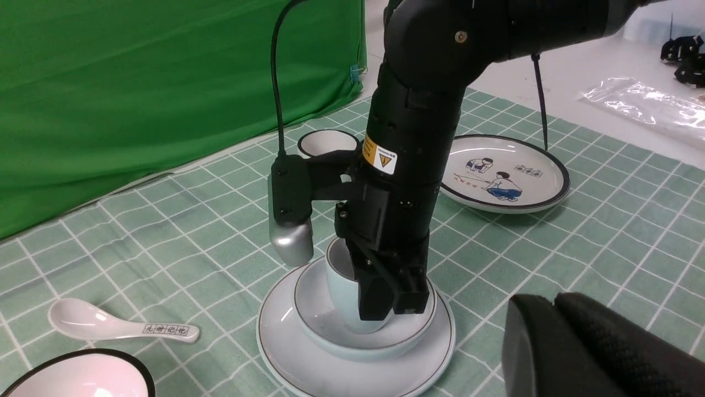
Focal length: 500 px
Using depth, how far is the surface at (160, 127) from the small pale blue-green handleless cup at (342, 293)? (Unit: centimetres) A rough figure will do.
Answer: 39
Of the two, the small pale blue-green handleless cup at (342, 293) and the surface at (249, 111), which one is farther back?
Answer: surface at (249, 111)
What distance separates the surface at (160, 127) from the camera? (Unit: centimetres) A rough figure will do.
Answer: 66
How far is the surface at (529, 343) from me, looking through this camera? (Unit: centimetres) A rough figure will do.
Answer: 10
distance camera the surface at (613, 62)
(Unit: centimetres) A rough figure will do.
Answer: 109
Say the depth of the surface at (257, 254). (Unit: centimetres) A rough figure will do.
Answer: 56
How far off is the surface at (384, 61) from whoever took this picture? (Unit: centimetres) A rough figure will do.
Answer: 29
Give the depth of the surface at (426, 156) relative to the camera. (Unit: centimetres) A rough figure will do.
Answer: 31
